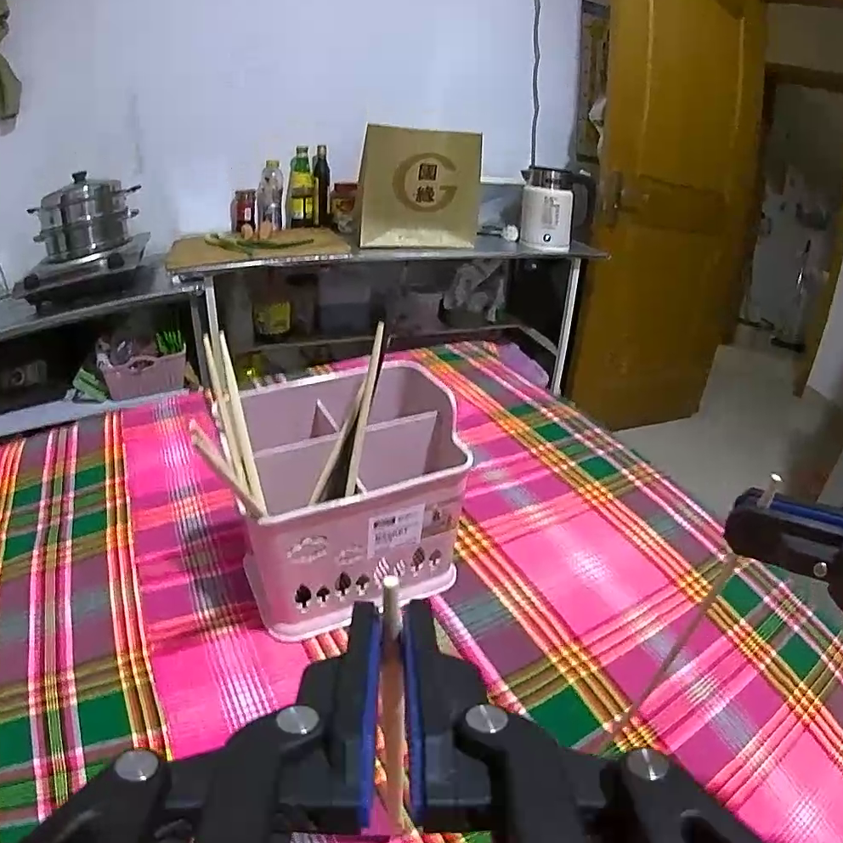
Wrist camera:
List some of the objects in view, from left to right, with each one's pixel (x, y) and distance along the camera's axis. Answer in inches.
- pink plastic basket: [143, 376], 45.9 in
- wooden cutting board: [191, 251], 45.2 in
- clear bottle: [270, 204], 54.8 in
- clear bottle: [301, 194], 54.8 in
- pink plastic basket: [307, 568], 12.5 in
- dark glass bottle: [321, 171], 53.7 in
- brown paper bag: [419, 188], 43.7 in
- white electric kettle: [549, 220], 48.9 in

